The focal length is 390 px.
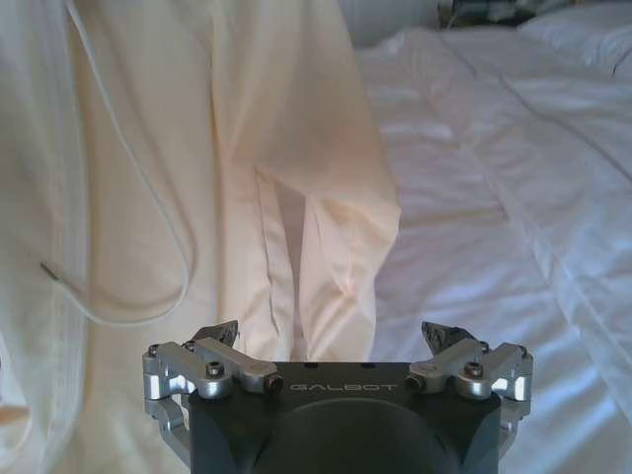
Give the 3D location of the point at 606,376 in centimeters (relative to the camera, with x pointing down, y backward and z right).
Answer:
(13.3, -37.3, 28.8)

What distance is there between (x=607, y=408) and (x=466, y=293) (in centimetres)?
16.8

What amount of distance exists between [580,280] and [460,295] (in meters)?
0.133

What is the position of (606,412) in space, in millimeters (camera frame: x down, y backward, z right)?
(159, -353, 272)

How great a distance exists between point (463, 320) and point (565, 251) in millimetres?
160

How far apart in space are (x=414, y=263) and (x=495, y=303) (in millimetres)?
110

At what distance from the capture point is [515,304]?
1.464 ft

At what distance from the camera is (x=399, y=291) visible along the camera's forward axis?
48.4 cm

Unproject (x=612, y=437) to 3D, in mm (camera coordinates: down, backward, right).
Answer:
(175, -339, 266)

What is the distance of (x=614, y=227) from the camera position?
0.473 meters

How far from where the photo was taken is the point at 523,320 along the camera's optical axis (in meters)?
0.432

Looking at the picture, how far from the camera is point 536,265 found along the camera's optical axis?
0.485 m

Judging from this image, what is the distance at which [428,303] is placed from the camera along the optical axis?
1.526 feet

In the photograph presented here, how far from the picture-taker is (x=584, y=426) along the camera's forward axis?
1.148 feet

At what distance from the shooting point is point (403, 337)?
43.8 cm

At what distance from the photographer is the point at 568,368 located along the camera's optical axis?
0.387 meters
